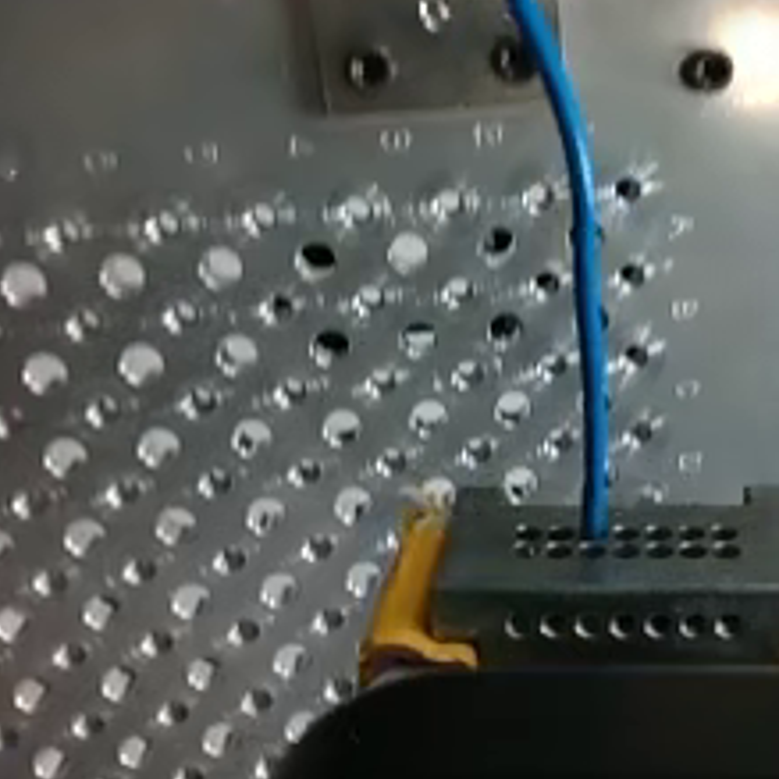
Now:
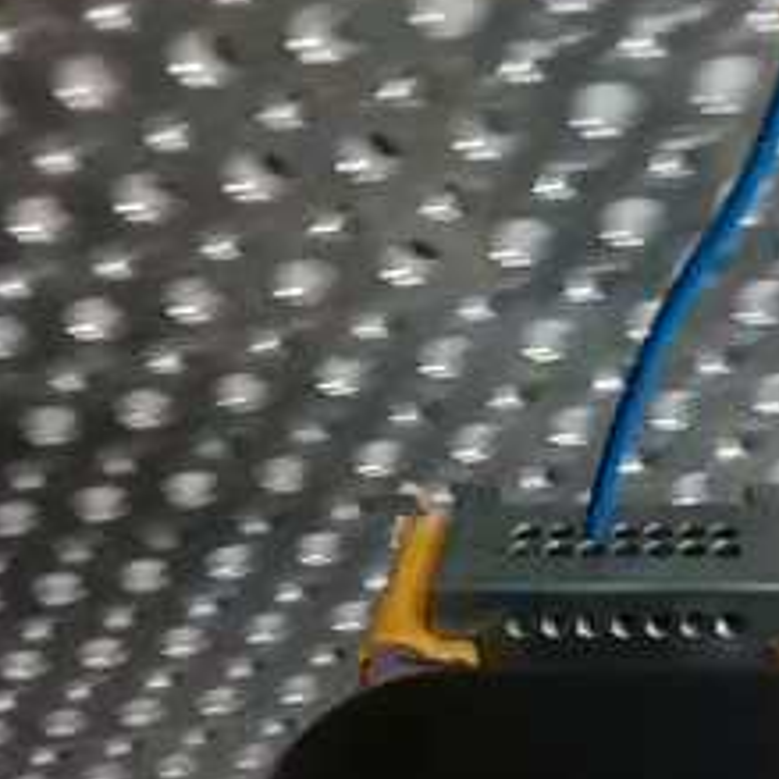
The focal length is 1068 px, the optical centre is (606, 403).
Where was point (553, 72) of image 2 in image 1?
out of view
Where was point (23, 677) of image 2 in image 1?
out of view
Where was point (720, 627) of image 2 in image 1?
moved
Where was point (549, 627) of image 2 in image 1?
moved
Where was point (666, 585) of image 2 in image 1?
moved
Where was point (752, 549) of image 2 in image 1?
on the gripper
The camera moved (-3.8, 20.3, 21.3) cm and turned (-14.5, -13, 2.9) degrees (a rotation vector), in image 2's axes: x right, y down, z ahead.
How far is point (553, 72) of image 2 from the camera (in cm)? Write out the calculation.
Same point in image 1: out of view, so can't triangulate
Depth ≈ 17.1 cm
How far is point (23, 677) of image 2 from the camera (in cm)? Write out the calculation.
Same point in image 1: out of view, so can't triangulate
Depth ≈ 24.8 cm
